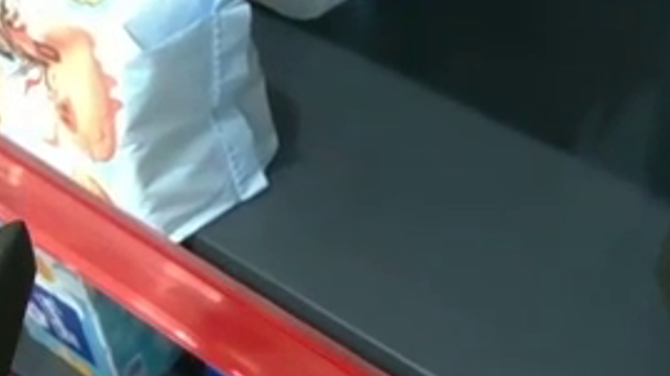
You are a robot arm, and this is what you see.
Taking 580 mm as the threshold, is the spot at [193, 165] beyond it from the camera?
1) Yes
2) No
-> 2)
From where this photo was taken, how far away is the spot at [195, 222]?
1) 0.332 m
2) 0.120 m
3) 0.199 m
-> 1)
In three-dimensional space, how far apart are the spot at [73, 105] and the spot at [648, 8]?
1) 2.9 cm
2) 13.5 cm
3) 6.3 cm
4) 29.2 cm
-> 4)
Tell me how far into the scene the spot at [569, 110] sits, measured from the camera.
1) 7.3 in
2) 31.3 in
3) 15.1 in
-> 3)
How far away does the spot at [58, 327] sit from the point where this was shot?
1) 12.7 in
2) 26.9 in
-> 2)
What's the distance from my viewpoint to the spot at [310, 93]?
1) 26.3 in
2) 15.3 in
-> 2)
